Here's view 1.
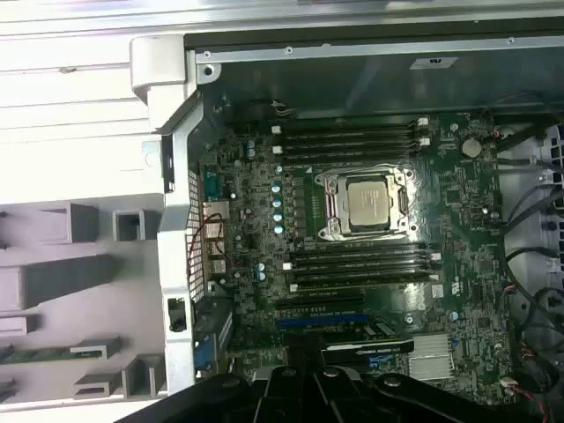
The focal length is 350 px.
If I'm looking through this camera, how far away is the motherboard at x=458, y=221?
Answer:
about 14.3 inches
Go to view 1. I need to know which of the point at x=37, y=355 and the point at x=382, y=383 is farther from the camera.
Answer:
the point at x=37, y=355
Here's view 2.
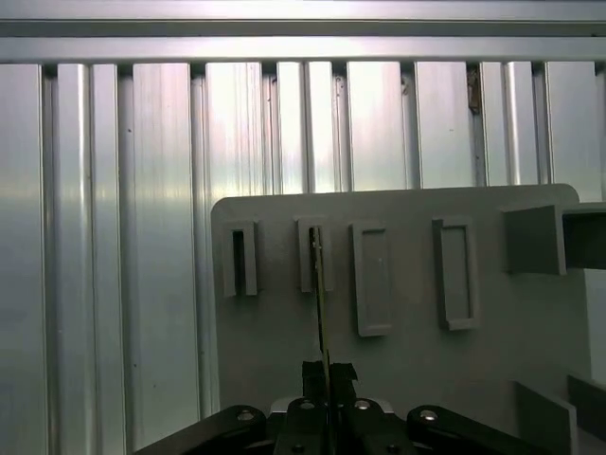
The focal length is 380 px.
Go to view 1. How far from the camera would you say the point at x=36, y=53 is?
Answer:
about 14.8 inches
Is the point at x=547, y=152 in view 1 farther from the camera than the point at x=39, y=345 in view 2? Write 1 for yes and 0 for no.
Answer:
1
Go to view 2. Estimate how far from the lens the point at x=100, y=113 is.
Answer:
about 8.1 inches
